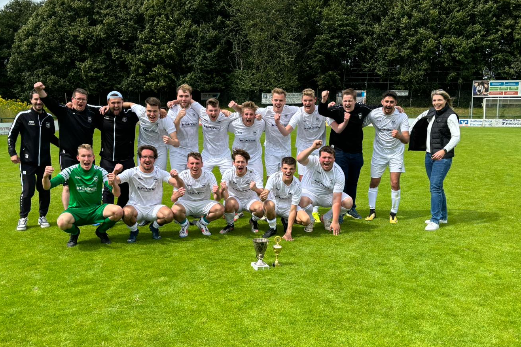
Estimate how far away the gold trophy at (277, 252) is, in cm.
508.6
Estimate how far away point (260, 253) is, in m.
4.906
